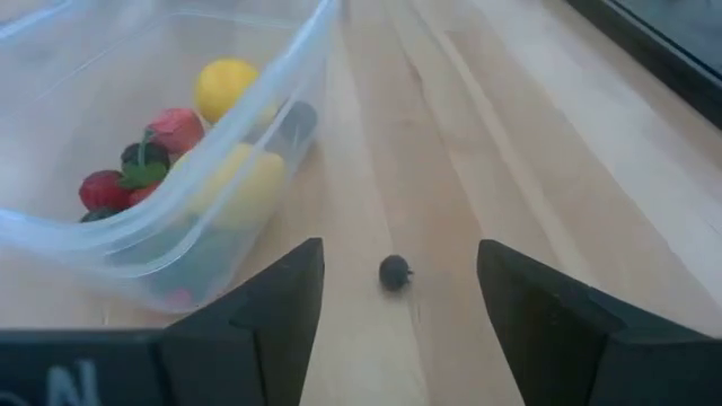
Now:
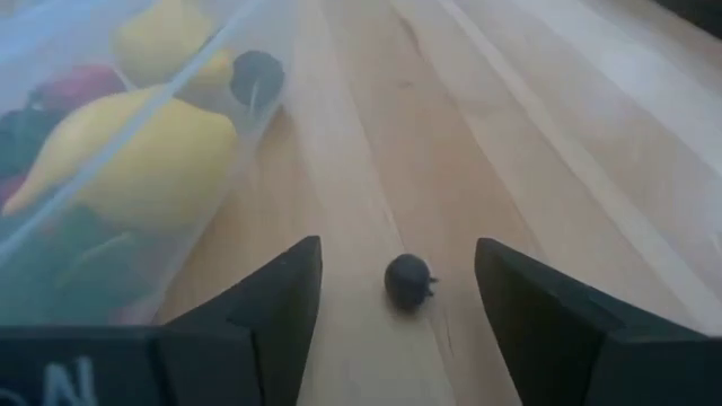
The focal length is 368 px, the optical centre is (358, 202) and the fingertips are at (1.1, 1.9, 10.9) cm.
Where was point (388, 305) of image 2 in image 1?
[379, 290]
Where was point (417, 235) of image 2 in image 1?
[405, 241]
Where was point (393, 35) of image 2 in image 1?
[403, 82]
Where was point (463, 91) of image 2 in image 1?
[452, 132]
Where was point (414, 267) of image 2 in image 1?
[398, 264]
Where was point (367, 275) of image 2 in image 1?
[366, 270]
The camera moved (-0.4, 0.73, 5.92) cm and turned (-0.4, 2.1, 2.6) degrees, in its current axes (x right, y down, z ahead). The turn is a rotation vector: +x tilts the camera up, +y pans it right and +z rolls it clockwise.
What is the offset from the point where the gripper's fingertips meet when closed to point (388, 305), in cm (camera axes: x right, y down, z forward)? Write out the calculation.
Same point in image 1: (379, 290)
Lens distortion: small
With the camera's turn undone = (379, 290) rotated by (0.4, -2.1, -2.6) degrees = (369, 286)
Shift in x = 369 - 388 = -19 px
Pixels from centre = 369 - 358 = 11 px
Depth = (focal length * move right - pixels from centre * move ahead) / shift = (368 * (-0.4) - 11 * 5.92) / (-19) = (-147.2 - 65.12) / (-19) = -212.32 / (-19) = 11.2 cm
Right of the camera = (x - centre x) * depth / focal length = (388 - 358) * 11.2 / 368 = 0.9 cm
Down from the camera = (y - centre y) * depth / focal length = (305 - 202) * 11.2 / 368 = 3.1 cm
Offset = (right, down, depth) - fingertips = (0.9, 3.1, 11.2) - (1.1, 1.9, 10.9) = (-0.2, 1.2, 0.3) cm
Between the fingers? maybe
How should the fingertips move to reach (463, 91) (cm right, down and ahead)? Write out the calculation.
Same point in image 1: (452, 132)
Lens distortion: small
With the camera's turn undone = (452, 132) rotated by (0.4, -2.1, -2.6) degrees = (435, 126)
Shift in y = 126 - 91 = 35 px
Pixels from centre = 126 - 202 = -76 px
Depth = (focal length * move down - pixels from centre * move ahead) / shift = (368 * 0.73 - (-76) * 5.92) / 35 = (268.64 - (-449.92)) / 35 = 718.56 / 35 = 20.5 cm
Right of the camera = (x - centre x) * depth / focal length = (463 - 358) * 20.5 / 368 = 5.8 cm
Down from the camera = (y - centre y) * depth / focal length = (91 - 202) * 20.5 / 368 = -6.2 cm
Offset = (right, down, depth) - fingertips = (5.8, -6.2, 20.5) - (1.1, 1.9, 10.9) = (4.7, -8.1, 9.6) cm
Between the fingers? no
